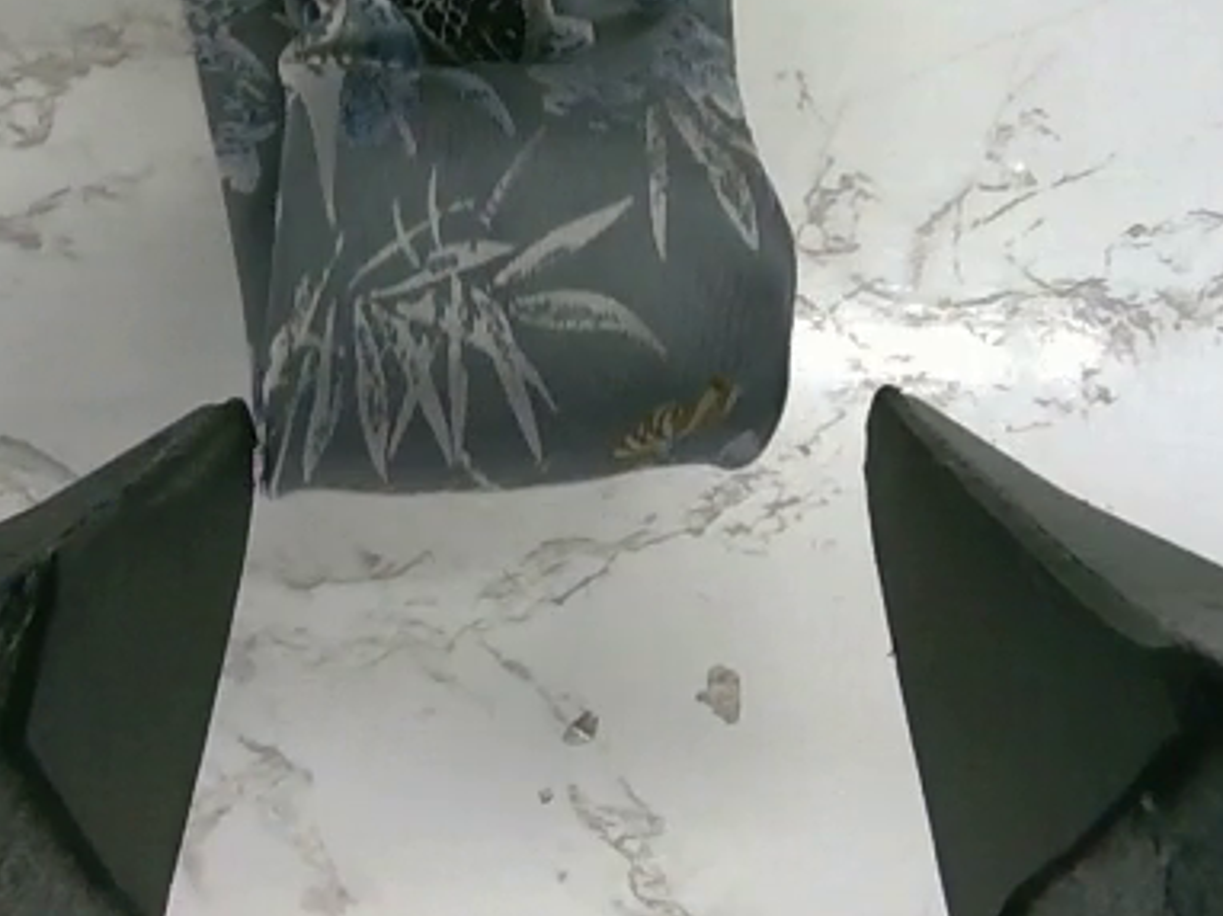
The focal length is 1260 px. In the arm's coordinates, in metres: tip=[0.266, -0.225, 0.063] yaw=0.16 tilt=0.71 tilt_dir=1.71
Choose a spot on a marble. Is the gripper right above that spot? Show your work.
Marble: at (1160, 30)
Going straight down, the gripper lands at: (555, 431)
Error right in the picture: about 0.098 m
Error up in the picture: about 0.048 m
Picture right, in the arm's axes = (cos(yaw), sin(yaw)) = (cos(0.16), sin(0.16)) = (0.987, 0.159)
Picture up, in the arm's axes = (-sin(yaw), cos(yaw)) = (-0.159, 0.987)
Move = error right * picture right + error up * picture up = 0.098 * (0.987, 0.159) + 0.048 * (-0.159, 0.987) = (0.089, 0.063) m
New position = tip + move = (0.266, -0.225) + (0.089, 0.063) = (0.355, -0.162) m
Distance to move = sqrt(0.089^2 + 0.063^2) = 0.109 m
Lined up (within 0.02 m)? 0.109 >= 0.02, so no
